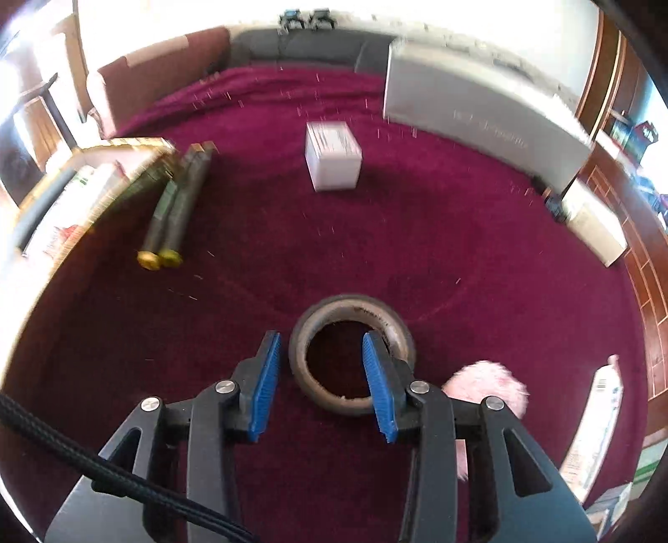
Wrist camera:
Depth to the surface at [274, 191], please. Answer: 0.199 meters
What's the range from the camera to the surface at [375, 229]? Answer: 0.179 meters
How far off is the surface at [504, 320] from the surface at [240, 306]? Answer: 0.172 meters
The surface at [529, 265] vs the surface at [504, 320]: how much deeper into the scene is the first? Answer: 0.026 meters
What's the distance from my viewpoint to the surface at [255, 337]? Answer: 0.134 meters
